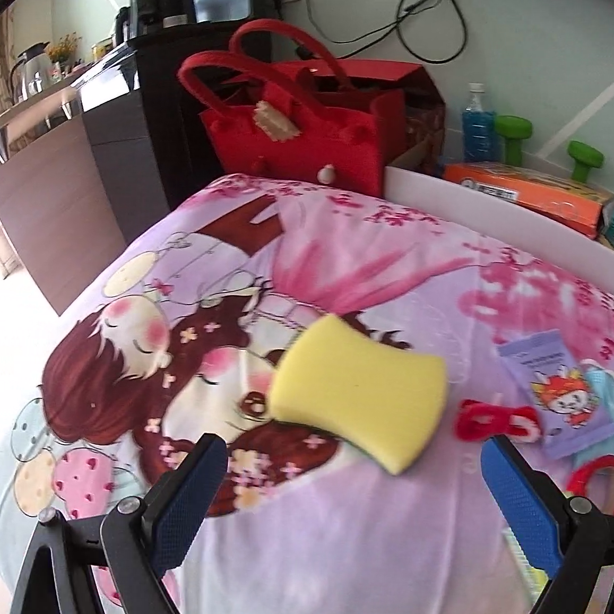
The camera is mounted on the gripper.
Operator: Any idea how wide the yellow sponge at (375, 395) is? Use mm.
Robot: 61
Operator: Okay, the yellow sponge at (375, 395) versus the purple packet at (540, 363): which one's closer to the camera?
Robot: yellow sponge
Operator: Find the depth of the cartoon-print quilt at (322, 562). Use mm.
Robot: 150
